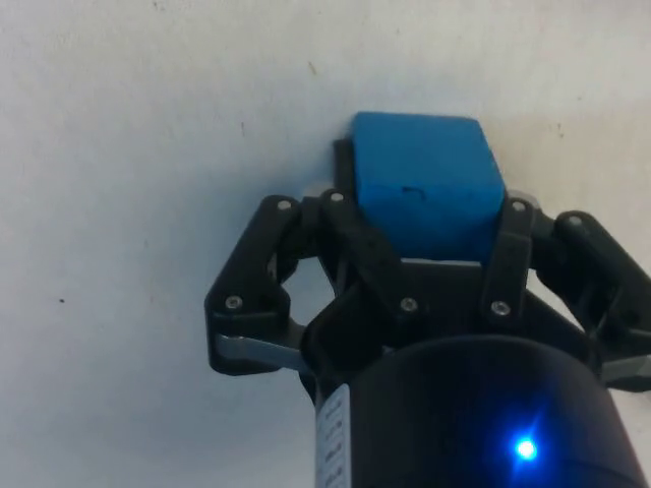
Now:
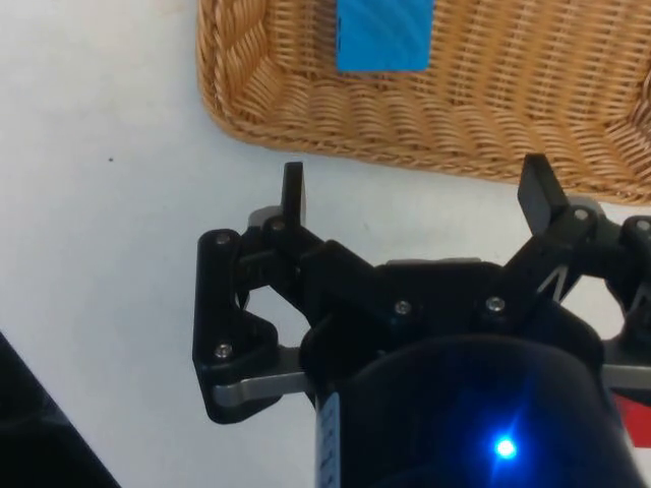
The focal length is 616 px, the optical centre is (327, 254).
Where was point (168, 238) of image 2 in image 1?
out of view
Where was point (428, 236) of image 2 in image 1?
[440, 94]
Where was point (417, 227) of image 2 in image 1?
[419, 74]
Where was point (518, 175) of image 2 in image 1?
out of view
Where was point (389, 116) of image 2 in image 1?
out of view
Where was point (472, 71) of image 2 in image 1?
out of view
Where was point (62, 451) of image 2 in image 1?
out of view
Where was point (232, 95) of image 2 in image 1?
out of view
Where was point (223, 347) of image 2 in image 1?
moved
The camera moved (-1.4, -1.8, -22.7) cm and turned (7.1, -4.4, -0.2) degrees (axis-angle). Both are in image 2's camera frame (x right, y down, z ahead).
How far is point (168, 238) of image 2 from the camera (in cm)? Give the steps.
Same point in image 1: out of view, so can't triangulate
Estimated depth ≈ 47.3 cm
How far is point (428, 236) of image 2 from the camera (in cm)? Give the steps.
Same point in image 1: (440, 94)
Lens distortion: small
With the camera's turn undone = (440, 94) rotated by (-7.1, 4.4, 0.2) degrees = (487, 172)
Parallax in y = 172 - 236 = -64 px
Pixels from centre = 172 - 254 = -82 px
Depth = (focal length * move down - pixels from centre * move ahead) / parallax = (616 * (-1.8) - (-82) * (-22.7)) / (-64) = (-1108.8 - 1861.4) / (-64) = -2970.2 / (-64) = 46.4 cm
